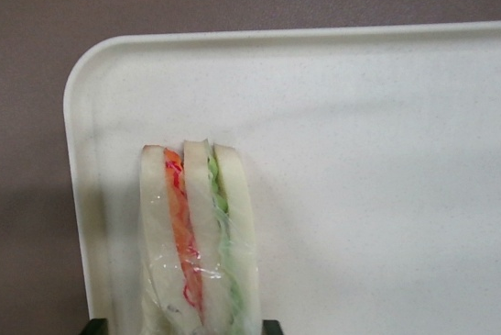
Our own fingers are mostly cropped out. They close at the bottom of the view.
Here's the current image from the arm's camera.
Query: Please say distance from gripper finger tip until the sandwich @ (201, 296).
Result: Something like 2.6 centimeters.
